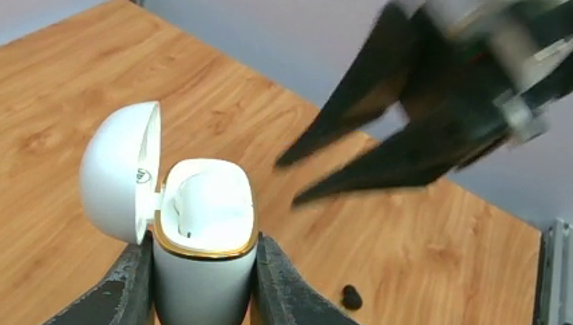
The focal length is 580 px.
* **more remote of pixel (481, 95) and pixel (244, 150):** pixel (244, 150)
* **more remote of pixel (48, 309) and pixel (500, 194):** pixel (500, 194)
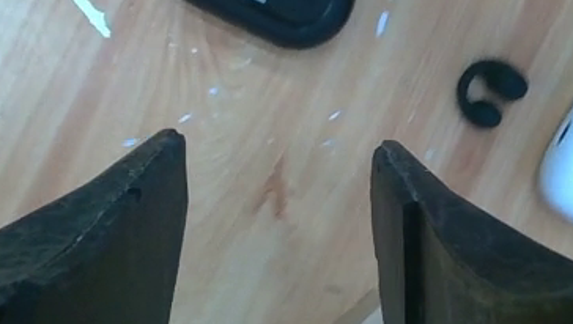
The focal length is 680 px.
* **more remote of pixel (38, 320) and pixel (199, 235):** pixel (199, 235)
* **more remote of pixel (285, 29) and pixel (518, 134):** pixel (518, 134)
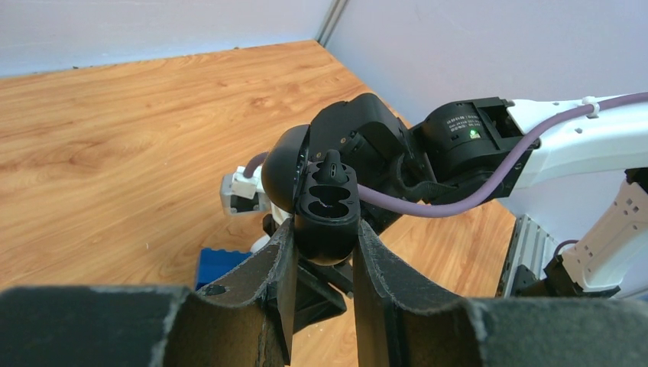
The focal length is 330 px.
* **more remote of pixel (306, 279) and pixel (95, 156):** pixel (95, 156)
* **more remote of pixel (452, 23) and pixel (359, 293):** pixel (452, 23)
